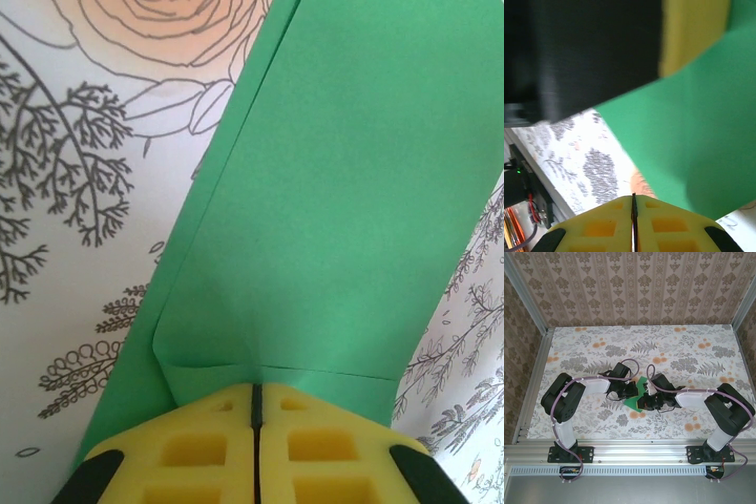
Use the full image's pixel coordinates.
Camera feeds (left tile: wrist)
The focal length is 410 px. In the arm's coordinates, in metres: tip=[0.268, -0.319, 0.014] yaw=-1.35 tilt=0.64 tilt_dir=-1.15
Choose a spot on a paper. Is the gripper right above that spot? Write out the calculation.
Paper: at (350, 210)
Spot straight below the gripper: (252, 399)
Offset right in the image ≈ 0.028 m
Offset up in the image ≈ 0.041 m
Image right, in the arm's axes = (cos(yaw), sin(yaw)) = (cos(-1.35), sin(-1.35)) = (0.219, -0.976)
Image up, in the arm's axes = (-sin(yaw), cos(yaw)) = (0.976, 0.219)
Move = offset right · image right + offset up · image up = 0.028 · (0.219, -0.976) + 0.041 · (0.976, 0.219) = (0.046, -0.018) m
Goal = tip + move = (0.268, -0.319) + (0.046, -0.018) = (0.314, -0.337) m
Length of the move = √(0.046² + (-0.018)²) = 0.049 m
Lined up (within 0.02 m)? 0.049 ≥ 0.02, so no
